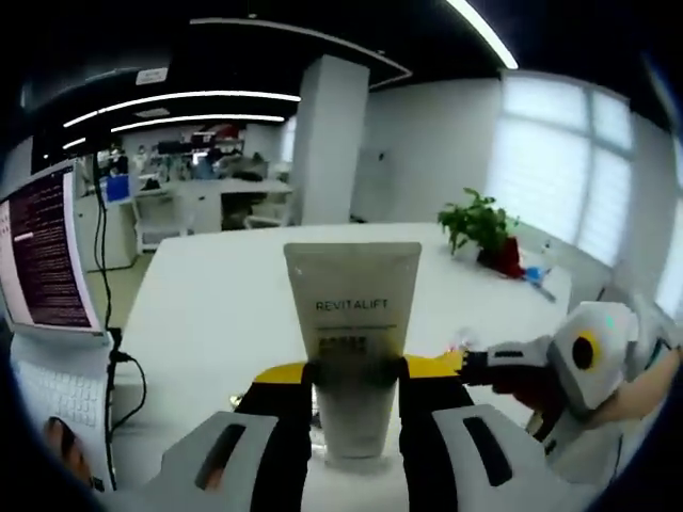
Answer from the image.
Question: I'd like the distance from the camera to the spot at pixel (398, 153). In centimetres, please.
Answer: 311.5 cm

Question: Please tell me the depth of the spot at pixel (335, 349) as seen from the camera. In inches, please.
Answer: 3.8 in

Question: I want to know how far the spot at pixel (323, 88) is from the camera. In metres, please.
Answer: 2.300 m

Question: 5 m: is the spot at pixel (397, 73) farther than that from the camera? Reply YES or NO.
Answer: NO

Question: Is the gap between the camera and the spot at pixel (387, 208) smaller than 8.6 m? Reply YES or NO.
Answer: YES

